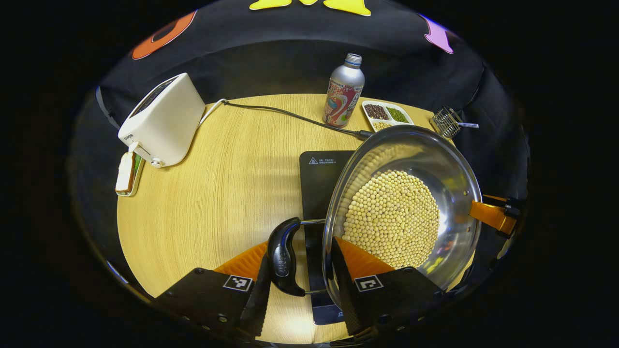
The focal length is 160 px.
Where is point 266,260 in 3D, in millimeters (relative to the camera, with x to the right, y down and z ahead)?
(-31, 71, 95)

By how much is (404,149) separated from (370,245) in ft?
0.480

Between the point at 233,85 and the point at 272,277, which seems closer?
the point at 272,277

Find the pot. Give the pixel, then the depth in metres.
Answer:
(401, 212), 0.180 metres

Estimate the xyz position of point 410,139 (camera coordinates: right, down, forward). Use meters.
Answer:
(0.127, -0.051, 0.158)

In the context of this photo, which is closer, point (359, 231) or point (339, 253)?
point (339, 253)

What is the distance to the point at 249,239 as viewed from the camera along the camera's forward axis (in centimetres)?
18.4

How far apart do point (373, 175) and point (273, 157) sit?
0.495 feet

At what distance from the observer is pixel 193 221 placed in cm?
18.2

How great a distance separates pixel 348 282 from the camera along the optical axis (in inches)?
2.64

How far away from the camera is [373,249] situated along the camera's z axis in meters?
0.160

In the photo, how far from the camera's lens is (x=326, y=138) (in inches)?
10.26

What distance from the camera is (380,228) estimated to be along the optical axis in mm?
170

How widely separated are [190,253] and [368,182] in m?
0.295

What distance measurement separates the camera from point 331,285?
0.092 m

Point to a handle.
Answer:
[283,256]

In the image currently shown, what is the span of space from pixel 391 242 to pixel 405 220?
40 mm

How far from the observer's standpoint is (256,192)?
0.211m

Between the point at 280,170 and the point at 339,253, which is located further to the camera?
the point at 280,170
